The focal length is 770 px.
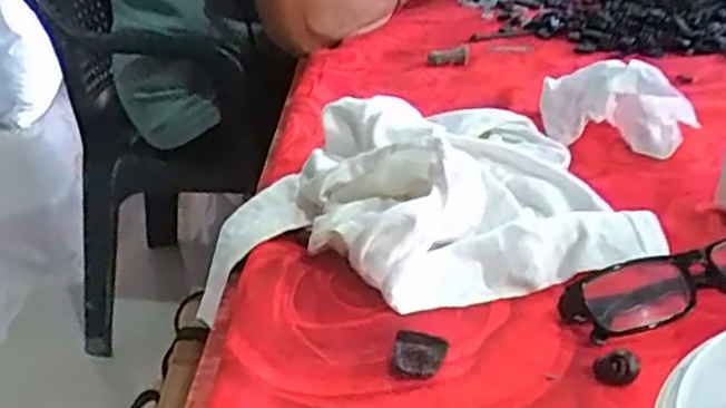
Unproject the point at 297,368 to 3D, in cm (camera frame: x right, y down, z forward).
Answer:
(-3.0, 7.6, 35.9)

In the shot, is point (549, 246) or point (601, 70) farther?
point (601, 70)

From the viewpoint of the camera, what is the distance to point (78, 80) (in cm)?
101.8

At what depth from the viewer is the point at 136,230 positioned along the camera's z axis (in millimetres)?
1559

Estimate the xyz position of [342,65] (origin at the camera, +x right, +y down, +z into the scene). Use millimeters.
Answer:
(-21, -141, 785)

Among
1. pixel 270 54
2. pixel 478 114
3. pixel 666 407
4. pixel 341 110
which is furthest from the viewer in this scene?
pixel 270 54

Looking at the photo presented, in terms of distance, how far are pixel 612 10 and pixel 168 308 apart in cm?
84.9

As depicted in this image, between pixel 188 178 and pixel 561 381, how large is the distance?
74.7 centimetres

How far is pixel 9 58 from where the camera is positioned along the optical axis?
195.9cm

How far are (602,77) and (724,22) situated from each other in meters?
0.289

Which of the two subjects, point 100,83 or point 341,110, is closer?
point 341,110

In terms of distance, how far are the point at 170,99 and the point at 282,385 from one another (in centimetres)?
68.7

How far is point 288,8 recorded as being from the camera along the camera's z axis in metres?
0.839

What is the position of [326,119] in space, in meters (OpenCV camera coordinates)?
(-0.024, -0.056, 0.510)

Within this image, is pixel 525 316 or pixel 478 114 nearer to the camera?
pixel 525 316

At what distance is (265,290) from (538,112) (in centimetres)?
29.8

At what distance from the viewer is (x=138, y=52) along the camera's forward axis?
0.958 m

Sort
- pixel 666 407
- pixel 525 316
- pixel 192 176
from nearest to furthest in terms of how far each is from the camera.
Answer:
pixel 666 407 → pixel 525 316 → pixel 192 176

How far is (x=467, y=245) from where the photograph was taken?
42.8cm

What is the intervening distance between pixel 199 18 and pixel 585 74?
1.772ft

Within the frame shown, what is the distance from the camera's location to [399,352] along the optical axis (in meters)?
0.357

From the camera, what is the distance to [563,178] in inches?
18.82

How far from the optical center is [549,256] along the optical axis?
0.410 metres
